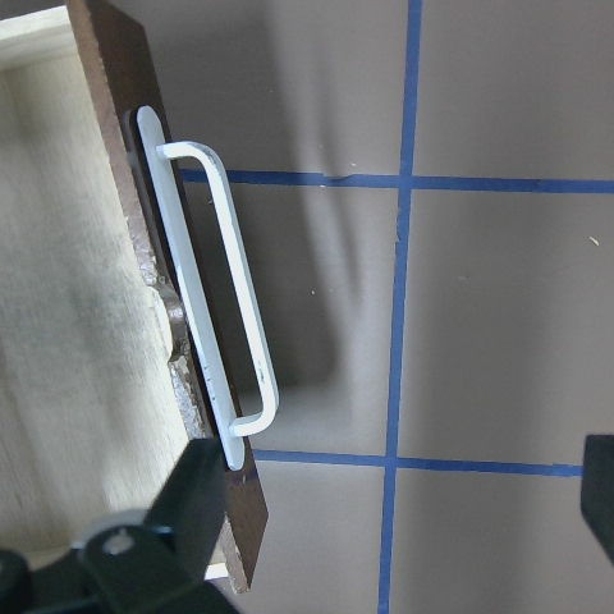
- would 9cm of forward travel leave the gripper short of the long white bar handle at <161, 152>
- Yes
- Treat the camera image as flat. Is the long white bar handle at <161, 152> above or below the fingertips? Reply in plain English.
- In the camera image, the long white bar handle at <161, 152> is above the fingertips.
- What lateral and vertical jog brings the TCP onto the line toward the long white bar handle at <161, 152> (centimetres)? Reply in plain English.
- In the wrist camera view, aligning the jaws with the long white bar handle at <161, 152> takes a move of 11.6cm left and 8.4cm up.
